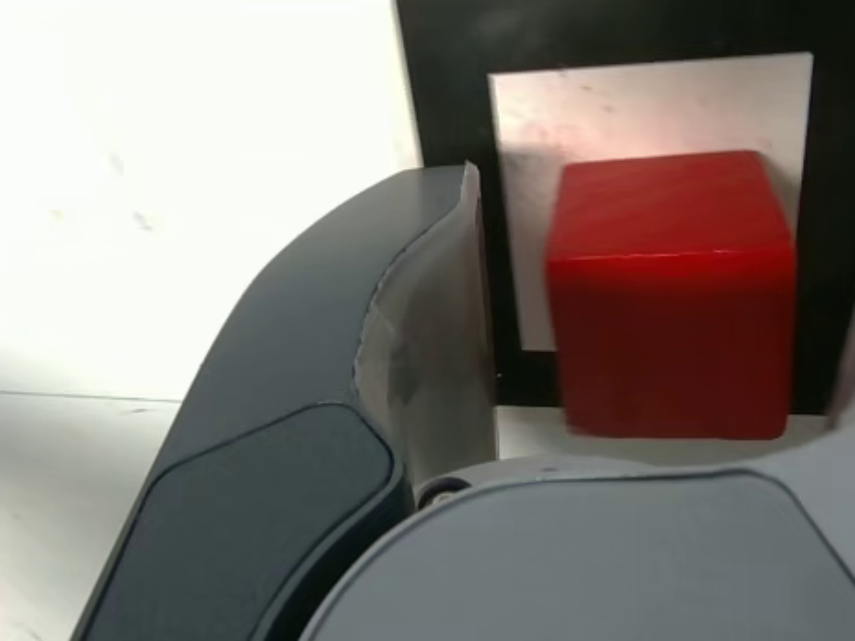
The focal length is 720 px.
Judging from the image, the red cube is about 5.4 cm long.
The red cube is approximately 3.8 cm in width.
